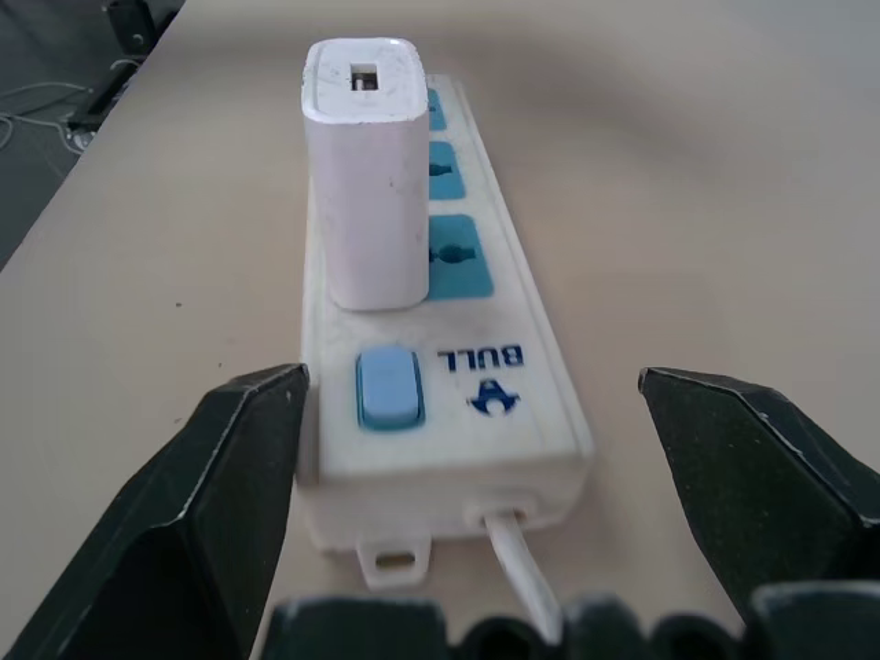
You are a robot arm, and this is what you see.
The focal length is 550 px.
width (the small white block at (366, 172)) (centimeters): 2.2
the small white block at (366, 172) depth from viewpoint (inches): 3.9
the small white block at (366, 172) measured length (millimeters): 59
